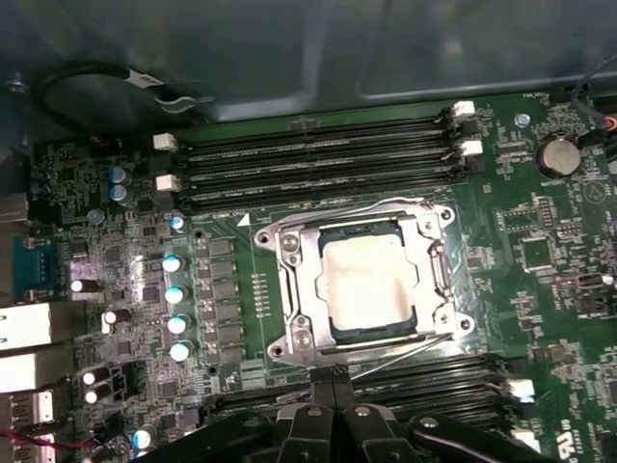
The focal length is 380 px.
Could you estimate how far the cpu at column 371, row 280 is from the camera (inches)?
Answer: 7.2 inches.
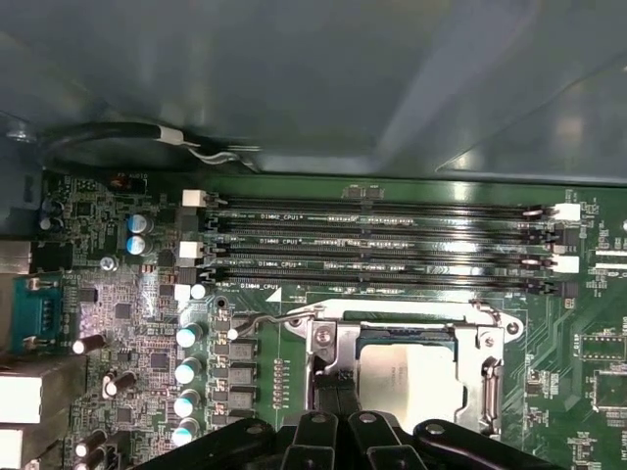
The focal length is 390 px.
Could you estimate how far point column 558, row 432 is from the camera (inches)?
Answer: 6.6 inches.
